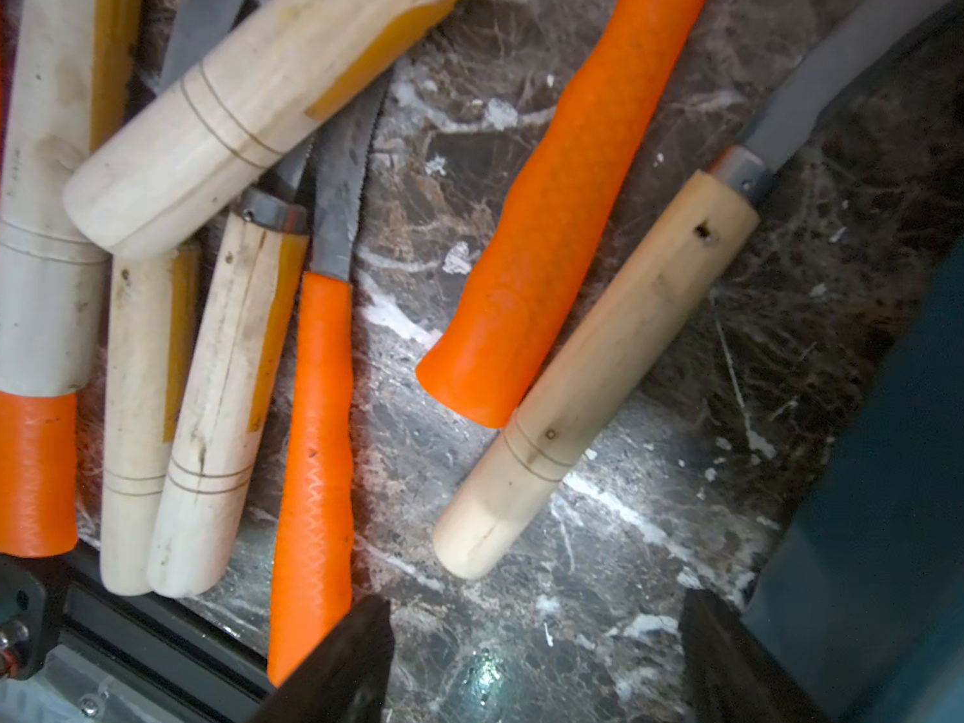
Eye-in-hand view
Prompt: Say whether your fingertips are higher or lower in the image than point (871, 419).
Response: lower

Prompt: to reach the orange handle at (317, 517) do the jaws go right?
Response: no

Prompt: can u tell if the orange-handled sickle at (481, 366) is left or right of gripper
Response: left

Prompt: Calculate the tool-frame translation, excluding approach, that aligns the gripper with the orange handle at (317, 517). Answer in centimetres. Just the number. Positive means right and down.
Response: [-7.7, 2.1]

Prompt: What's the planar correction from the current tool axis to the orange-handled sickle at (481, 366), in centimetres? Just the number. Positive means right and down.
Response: [-1.7, -3.4]

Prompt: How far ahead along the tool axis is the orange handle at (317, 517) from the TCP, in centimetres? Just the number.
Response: 4.9

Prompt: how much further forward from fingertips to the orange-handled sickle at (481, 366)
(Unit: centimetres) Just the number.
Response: 4.7

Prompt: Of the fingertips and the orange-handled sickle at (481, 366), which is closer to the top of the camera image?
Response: the orange-handled sickle at (481, 366)

